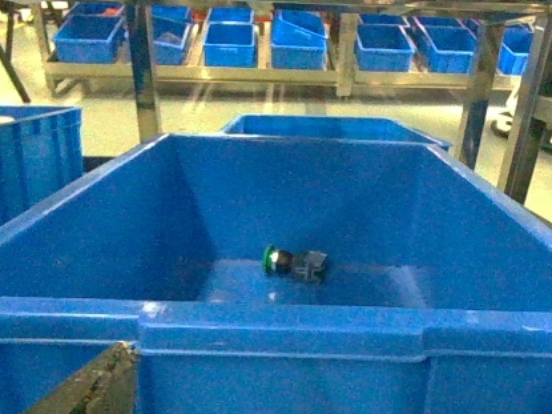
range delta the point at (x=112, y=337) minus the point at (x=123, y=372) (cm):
13.3
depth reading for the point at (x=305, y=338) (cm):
21.5
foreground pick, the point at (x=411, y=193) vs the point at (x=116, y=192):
point at (x=116, y=192)
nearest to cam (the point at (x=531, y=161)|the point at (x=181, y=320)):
point at (x=181, y=320)
